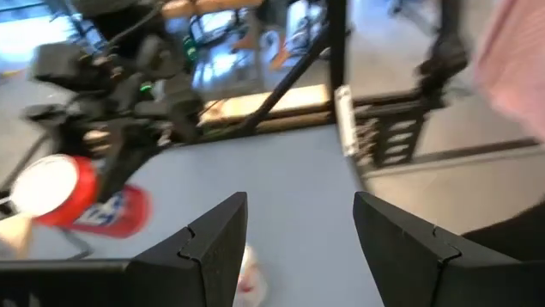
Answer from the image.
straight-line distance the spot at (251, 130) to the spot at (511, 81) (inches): 86
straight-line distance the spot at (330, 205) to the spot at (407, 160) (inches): 14
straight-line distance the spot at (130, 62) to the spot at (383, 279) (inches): 12
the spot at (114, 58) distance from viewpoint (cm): 29
